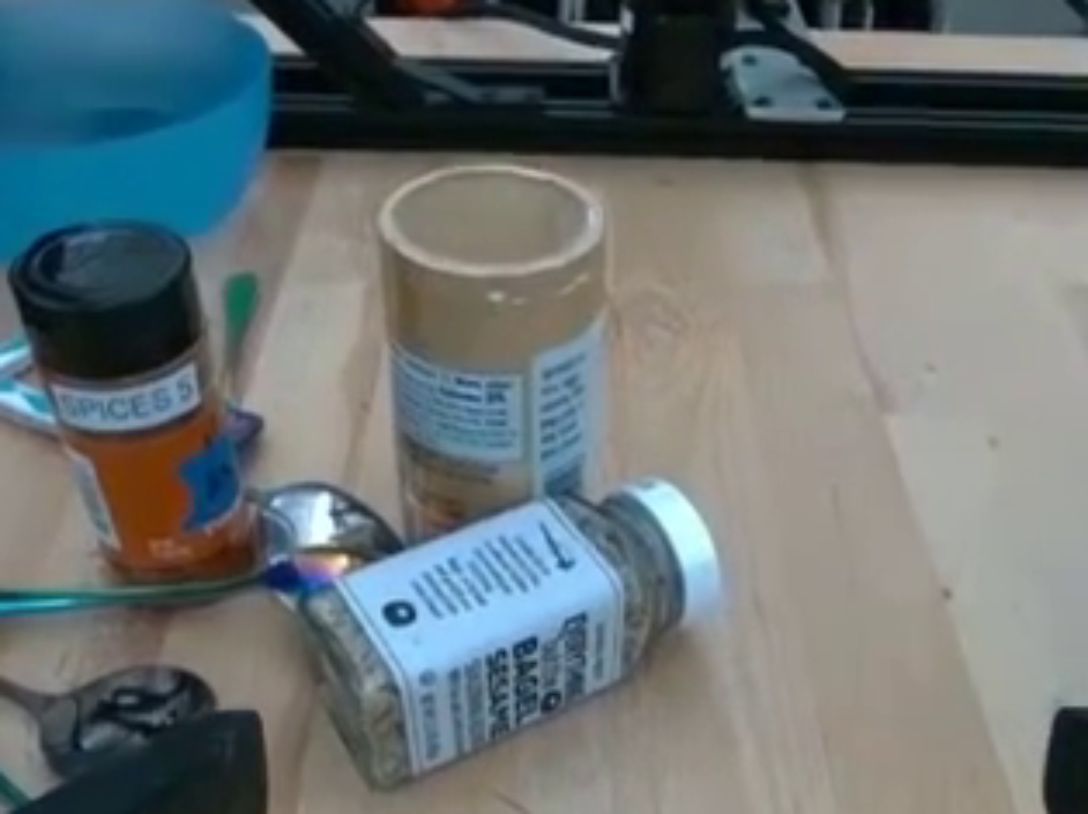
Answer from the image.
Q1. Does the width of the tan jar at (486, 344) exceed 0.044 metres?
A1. Yes

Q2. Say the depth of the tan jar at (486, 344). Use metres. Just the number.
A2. 0.275

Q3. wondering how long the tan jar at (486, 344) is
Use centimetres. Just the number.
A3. 9.0

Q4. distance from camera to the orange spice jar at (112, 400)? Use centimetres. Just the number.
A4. 28.0

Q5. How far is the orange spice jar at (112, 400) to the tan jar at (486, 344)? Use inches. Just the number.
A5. 3.7

